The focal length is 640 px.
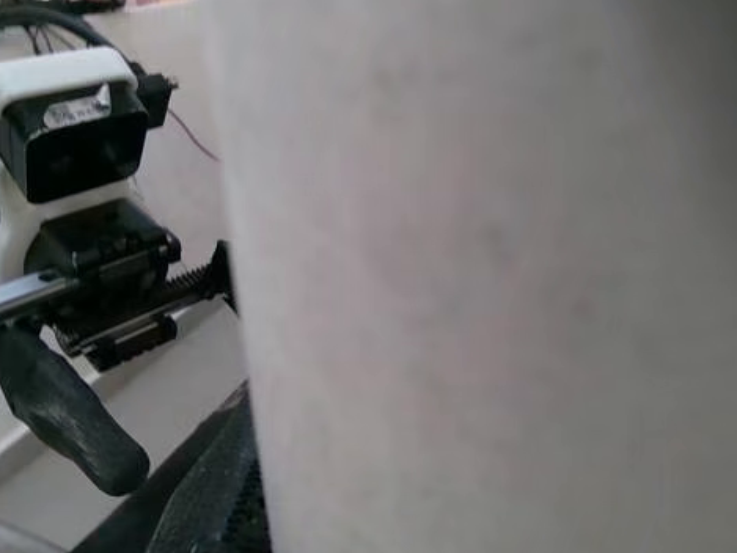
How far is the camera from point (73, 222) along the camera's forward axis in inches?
9.34

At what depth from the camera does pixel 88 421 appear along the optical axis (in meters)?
0.20

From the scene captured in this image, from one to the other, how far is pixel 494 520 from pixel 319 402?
0.059ft

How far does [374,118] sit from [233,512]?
4.4 cm

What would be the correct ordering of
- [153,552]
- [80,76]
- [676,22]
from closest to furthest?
[676,22] → [153,552] → [80,76]

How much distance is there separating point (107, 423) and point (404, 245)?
17.9cm

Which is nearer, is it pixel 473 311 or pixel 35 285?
pixel 473 311

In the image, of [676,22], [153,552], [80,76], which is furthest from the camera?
[80,76]

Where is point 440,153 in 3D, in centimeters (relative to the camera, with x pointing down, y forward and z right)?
(-0.8, 4.3, 0.5)

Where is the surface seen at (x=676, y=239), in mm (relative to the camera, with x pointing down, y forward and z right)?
(-3, 43, 21)

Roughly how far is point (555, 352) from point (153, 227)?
9.30 inches

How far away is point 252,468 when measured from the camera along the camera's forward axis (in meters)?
0.07

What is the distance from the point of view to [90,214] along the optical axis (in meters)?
0.24

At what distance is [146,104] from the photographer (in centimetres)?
23.6

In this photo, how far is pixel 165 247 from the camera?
258 mm

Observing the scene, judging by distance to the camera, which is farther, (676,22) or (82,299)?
(82,299)

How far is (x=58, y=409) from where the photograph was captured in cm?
19.7

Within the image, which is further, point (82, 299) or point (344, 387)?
point (82, 299)

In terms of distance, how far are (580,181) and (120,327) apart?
235mm

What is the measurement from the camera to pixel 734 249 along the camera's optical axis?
0.141 ft

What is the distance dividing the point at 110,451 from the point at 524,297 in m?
0.17

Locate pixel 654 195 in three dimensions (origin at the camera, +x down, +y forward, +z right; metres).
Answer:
(-0.005, 0.042, 0.019)

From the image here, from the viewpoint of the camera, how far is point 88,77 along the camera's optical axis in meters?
0.21
